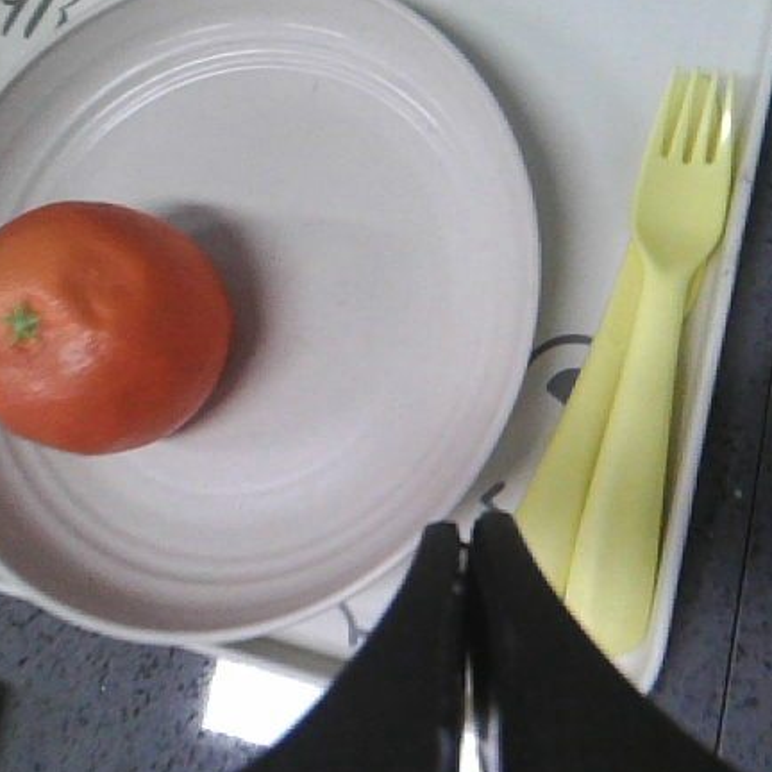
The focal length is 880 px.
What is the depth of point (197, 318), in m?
0.24
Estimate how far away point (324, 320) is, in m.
0.27
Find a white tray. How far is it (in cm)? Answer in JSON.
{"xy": [574, 27], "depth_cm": 26.9}
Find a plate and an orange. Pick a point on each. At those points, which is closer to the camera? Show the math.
Plate: pixel (277, 108), depth ~ 28.8 cm
Orange: pixel (90, 335), depth ~ 22.1 cm
Depths: 22.1 < 28.8
Answer: orange
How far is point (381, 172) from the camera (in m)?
0.28
